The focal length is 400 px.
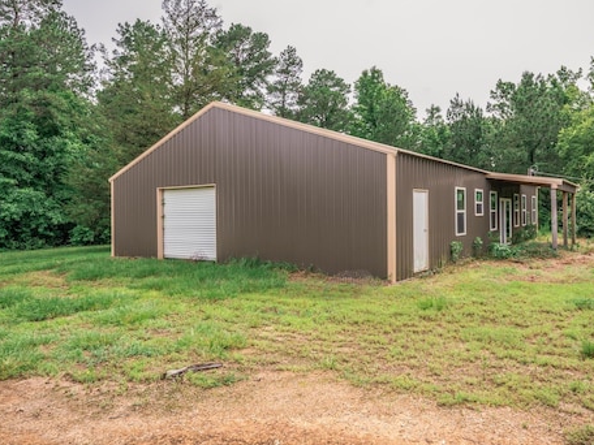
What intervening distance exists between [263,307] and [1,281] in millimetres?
6722

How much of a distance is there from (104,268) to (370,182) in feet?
21.5

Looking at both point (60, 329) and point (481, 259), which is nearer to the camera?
point (60, 329)

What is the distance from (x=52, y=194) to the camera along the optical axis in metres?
21.1

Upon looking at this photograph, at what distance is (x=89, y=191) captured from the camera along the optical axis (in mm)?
17900

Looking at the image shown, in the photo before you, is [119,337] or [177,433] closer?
[177,433]

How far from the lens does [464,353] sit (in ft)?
13.4

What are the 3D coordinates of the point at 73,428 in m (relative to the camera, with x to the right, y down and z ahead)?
(-1.53, 1.43, 3.04)

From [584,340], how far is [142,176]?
1148cm

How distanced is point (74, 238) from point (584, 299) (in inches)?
843

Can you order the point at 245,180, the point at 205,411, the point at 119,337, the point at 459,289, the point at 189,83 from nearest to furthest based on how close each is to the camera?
the point at 205,411 < the point at 119,337 < the point at 459,289 < the point at 245,180 < the point at 189,83

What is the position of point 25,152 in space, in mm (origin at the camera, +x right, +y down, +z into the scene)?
(-12598, -3317, 20074)

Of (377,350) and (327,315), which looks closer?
(377,350)

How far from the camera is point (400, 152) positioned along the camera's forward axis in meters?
7.97

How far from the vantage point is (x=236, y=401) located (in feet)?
10.8

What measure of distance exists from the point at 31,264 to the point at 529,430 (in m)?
12.6

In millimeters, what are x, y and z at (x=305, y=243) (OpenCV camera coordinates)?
(215, 467, 8986)

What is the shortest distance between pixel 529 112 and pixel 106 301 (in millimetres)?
22304

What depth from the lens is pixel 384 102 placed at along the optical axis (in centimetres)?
2464

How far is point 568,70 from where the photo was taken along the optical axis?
27973 mm

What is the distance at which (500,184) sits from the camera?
13.2 metres

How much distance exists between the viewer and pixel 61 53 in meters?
20.9

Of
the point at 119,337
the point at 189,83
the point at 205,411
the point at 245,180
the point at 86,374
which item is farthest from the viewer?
the point at 189,83
